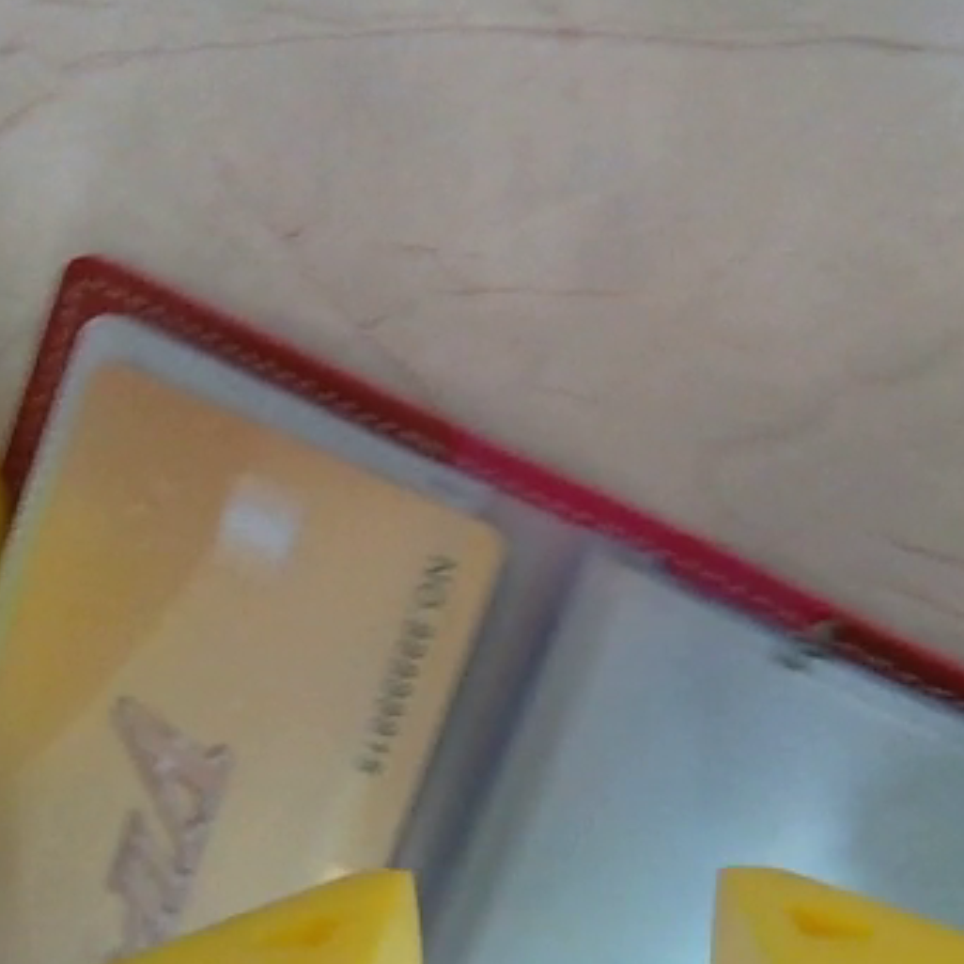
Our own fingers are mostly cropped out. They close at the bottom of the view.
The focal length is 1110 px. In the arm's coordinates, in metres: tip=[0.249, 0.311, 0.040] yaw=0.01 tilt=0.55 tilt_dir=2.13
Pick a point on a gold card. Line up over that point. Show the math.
Gold card: at (195, 649)
Spot straight below the gripper: (619, 859)
Error right in the image ~ -0.050 m
Error up in the image ~ 0.019 m
Image right, in the arm's axes = (cos(yaw), sin(yaw)) = (cos(0.01), sin(0.01)) = (1.000, 0.010)
Image up, in the arm's axes = (-sin(yaw), cos(yaw)) = (-0.010, 1.000)
Move = error right * image right + error up * image up = -0.050 * (1.000, 0.010) + 0.019 * (-0.010, 1.000) = (-0.050, 0.018) m
Goal = tip + move = (0.249, 0.311) + (-0.050, 0.018) = (0.199, 0.329) m
Length of the move = sqrt((-0.050)**2 + 0.018**2) = 0.053 m
Already lined up (within 0.02 m)? 0.053 >= 0.02, so no
